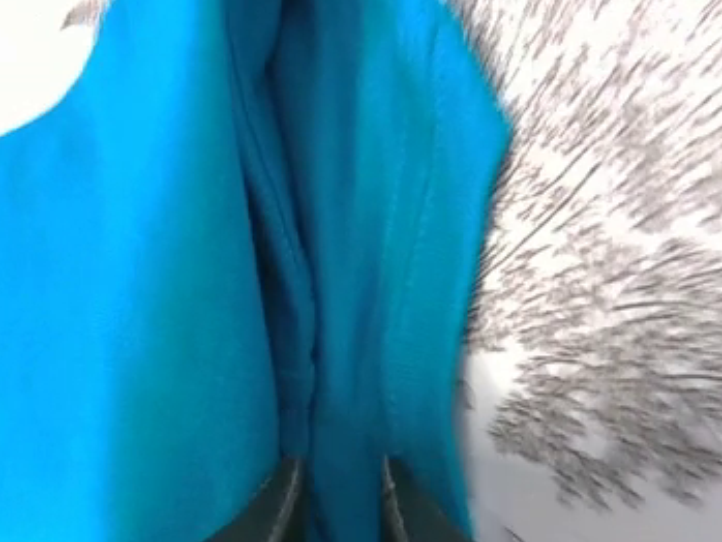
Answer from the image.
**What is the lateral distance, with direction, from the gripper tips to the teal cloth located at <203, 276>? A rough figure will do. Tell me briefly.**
It's 23mm to the left.

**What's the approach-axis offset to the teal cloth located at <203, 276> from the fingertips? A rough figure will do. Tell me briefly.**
About 20mm along the axis.

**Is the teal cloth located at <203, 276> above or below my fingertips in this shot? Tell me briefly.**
In the shot, the teal cloth located at <203, 276> is above the fingertips.

